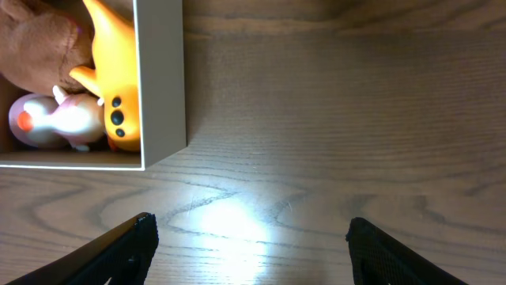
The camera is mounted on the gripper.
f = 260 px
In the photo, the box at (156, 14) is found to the left of the gripper.
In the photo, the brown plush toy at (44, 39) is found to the left of the gripper.
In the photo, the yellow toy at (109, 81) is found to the left of the gripper.
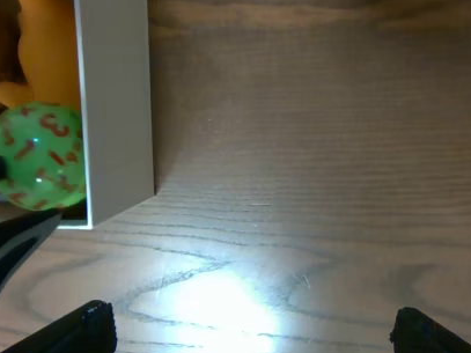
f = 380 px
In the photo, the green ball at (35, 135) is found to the left of the gripper.
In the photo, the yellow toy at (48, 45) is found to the left of the gripper.
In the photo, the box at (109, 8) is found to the left of the gripper.
